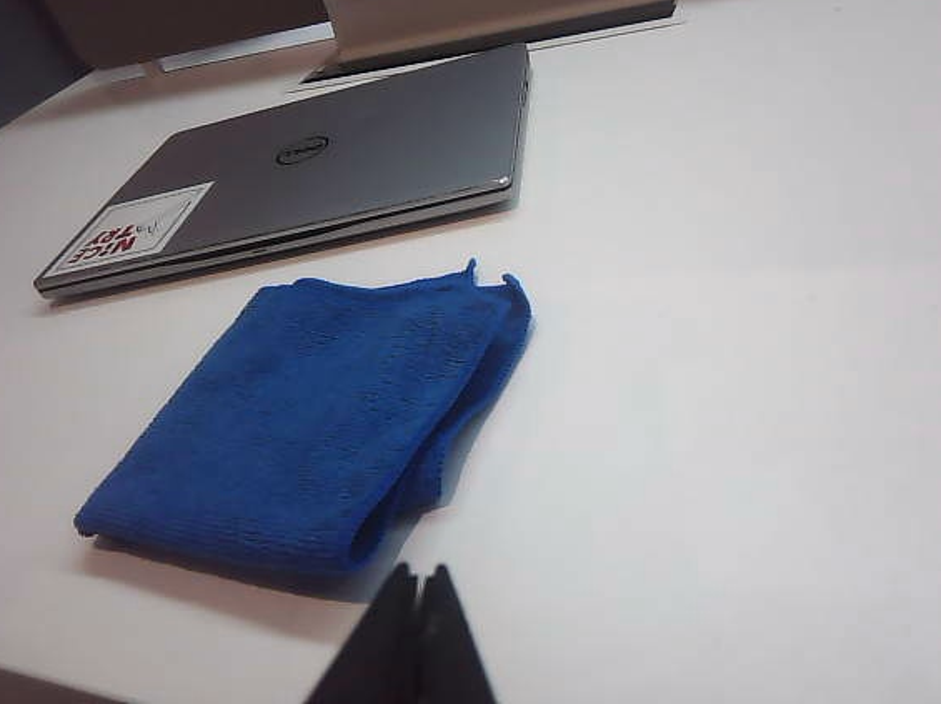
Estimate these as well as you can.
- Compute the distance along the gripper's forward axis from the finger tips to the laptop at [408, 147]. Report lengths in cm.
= 41.9
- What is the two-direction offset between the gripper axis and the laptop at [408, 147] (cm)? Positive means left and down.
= +5.6, +9.3
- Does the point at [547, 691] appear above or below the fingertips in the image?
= below
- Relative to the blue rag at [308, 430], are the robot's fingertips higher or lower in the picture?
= lower
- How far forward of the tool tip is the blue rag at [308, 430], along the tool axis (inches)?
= 6.5
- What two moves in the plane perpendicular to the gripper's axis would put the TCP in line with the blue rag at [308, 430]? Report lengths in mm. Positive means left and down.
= +67, +117
